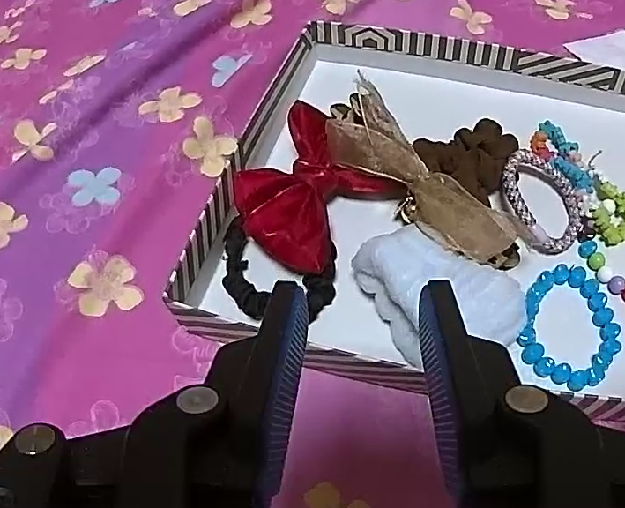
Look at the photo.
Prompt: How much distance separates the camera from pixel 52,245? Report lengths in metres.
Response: 0.312 m from the camera.

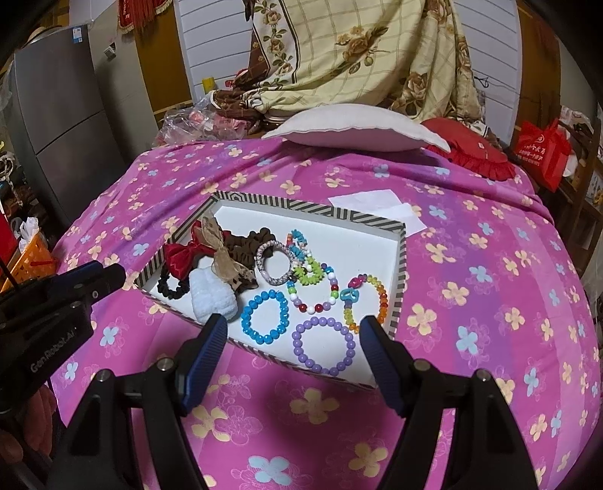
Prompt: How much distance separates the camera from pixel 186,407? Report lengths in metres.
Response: 0.062 m from the camera.

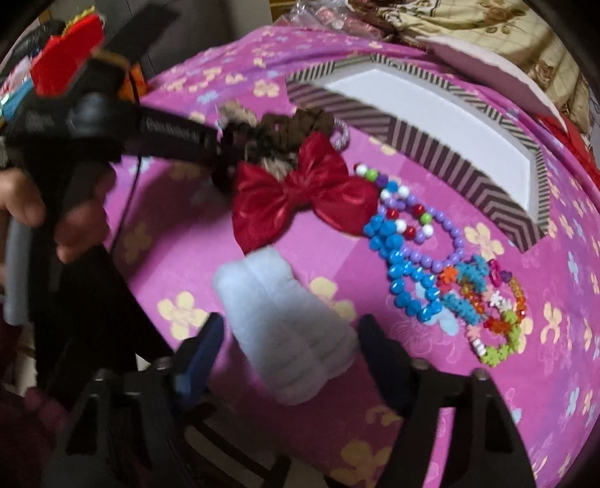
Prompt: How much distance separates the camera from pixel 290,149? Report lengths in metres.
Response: 0.187 m from the camera.

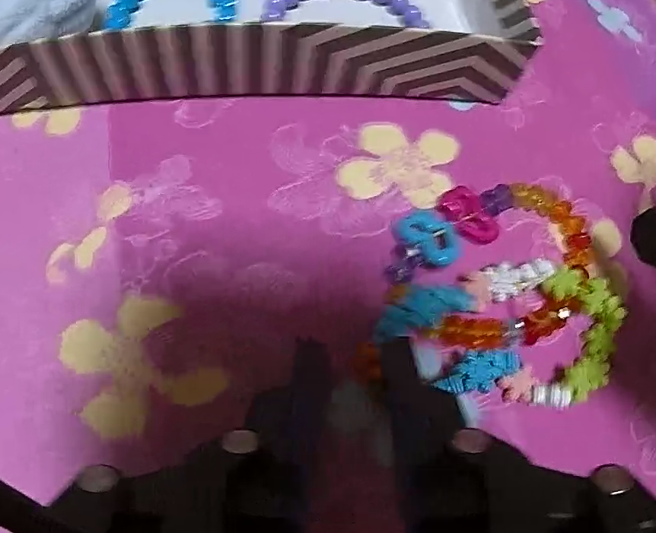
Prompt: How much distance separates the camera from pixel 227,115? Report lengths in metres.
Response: 0.158 m from the camera.

